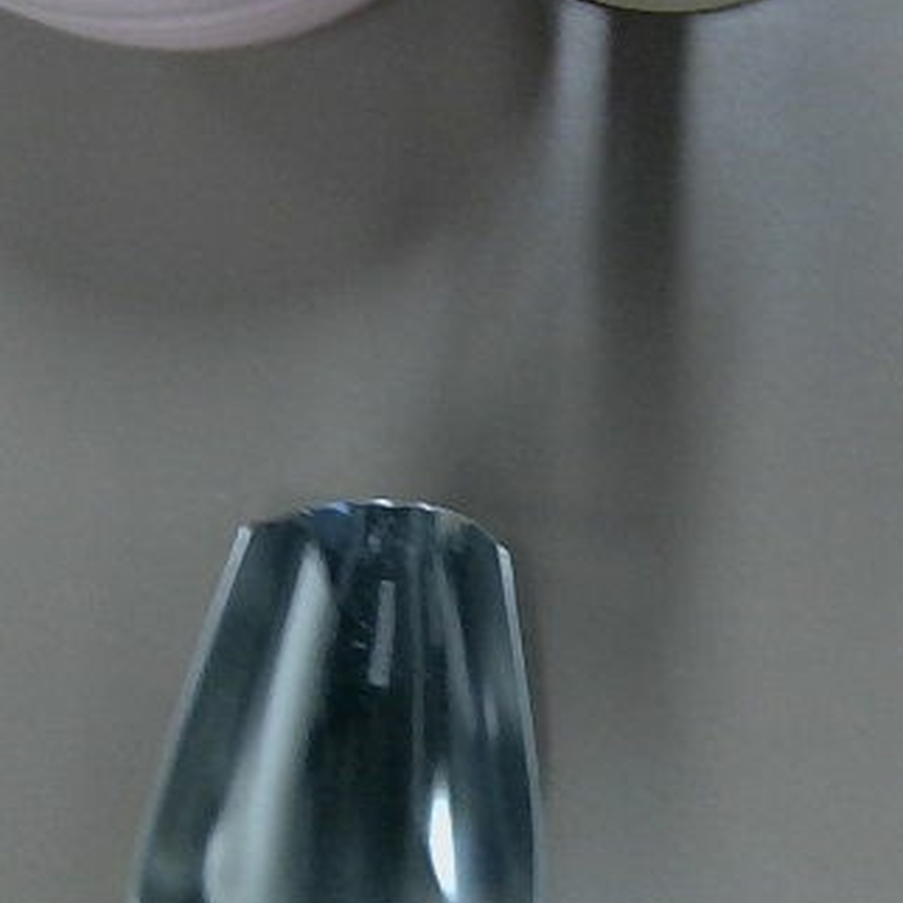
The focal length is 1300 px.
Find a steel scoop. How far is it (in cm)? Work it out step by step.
Position in the image: (335, 887)
Opposite edges: (141, 845), (537, 845)
Span in the image = 537 - 141 = 396 px
Physical span ≈ 9.5 cm
Depth = focal length * physical span / span in the image = 1300 * 9.5 / 396 = 31.2 cm
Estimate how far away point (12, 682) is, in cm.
35.3
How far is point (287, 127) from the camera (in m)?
0.371
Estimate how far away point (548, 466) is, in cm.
36.0
